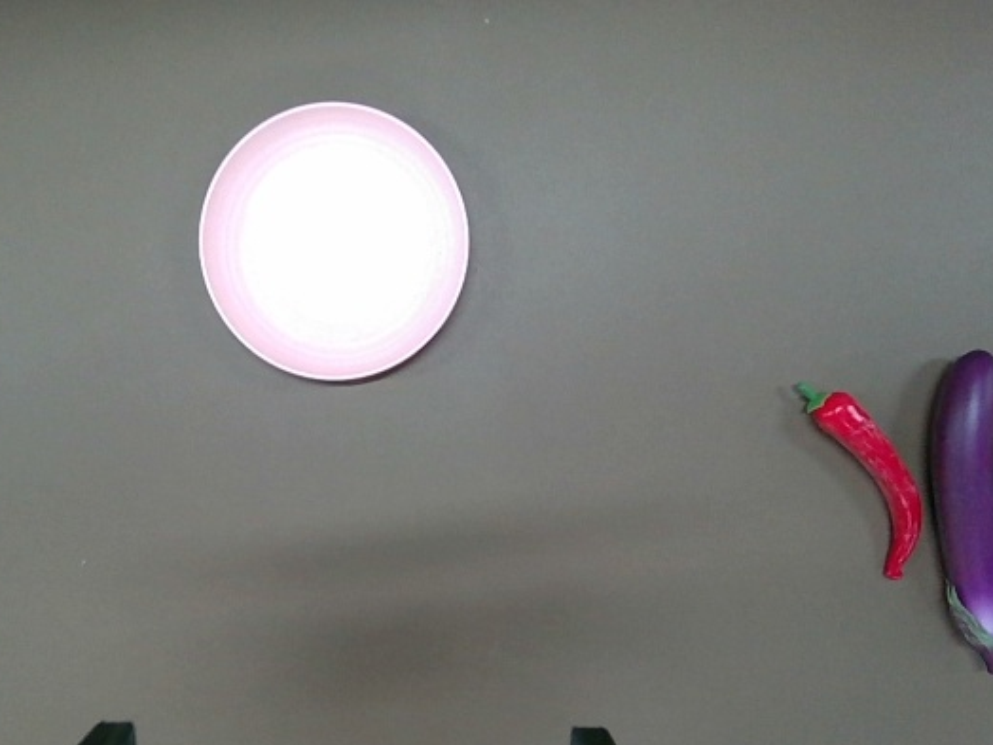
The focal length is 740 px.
> Compute the depth of the pink plate in camera coordinates.
A. 55 centimeters
B. 93 centimeters
C. 32 centimeters
D. 158 centimeters
A
> Is the pink plate more than 8 centimeters in width?
A. No
B. Yes
B
